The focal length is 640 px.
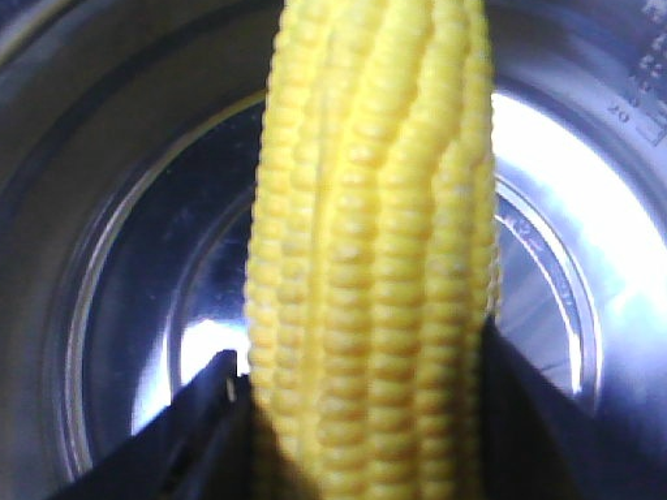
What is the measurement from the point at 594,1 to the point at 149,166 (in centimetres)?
13.2

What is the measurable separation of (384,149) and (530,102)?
11.6 centimetres

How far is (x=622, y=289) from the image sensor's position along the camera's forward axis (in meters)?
0.189

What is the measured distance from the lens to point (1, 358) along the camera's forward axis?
6.64 inches

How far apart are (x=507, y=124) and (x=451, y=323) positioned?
11.9cm

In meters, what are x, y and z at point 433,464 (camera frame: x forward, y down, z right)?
(0.097, 0.032, 0.015)

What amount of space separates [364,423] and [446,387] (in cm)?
1.3

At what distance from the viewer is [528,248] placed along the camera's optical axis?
0.203 meters

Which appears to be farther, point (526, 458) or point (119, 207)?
point (119, 207)

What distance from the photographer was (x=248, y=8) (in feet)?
0.579

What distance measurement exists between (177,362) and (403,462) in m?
0.120

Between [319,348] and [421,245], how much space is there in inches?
0.88

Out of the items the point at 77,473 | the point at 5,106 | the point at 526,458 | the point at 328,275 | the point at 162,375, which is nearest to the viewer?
the point at 526,458

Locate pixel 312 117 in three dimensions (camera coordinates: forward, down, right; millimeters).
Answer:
(104, -22, -4)

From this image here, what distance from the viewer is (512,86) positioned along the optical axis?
198 mm

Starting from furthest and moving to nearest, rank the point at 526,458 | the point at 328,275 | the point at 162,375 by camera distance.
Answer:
the point at 162,375, the point at 328,275, the point at 526,458

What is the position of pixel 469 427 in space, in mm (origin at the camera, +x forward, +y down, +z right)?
(86, 24, 18)

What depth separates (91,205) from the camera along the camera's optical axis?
0.184 m

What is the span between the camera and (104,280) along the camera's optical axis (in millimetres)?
192

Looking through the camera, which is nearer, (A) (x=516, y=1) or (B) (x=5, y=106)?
(B) (x=5, y=106)

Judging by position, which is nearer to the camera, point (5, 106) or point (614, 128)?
point (5, 106)

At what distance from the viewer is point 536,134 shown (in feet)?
0.656

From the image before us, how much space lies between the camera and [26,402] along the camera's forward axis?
0.569 feet
